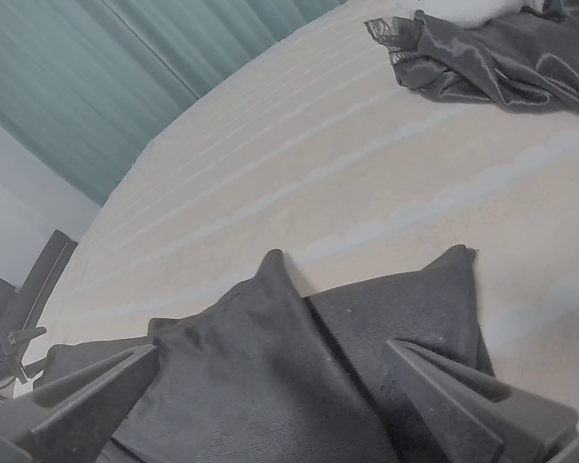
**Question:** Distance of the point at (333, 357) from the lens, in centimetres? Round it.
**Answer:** 11 centimetres

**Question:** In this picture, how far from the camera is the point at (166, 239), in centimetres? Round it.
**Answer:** 31 centimetres

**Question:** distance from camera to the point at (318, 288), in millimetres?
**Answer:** 147 millimetres

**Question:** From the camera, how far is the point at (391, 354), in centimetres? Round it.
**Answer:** 9 centimetres

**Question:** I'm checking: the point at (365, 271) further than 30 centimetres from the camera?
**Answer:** no

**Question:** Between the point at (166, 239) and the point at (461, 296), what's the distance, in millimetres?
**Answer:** 327 millimetres

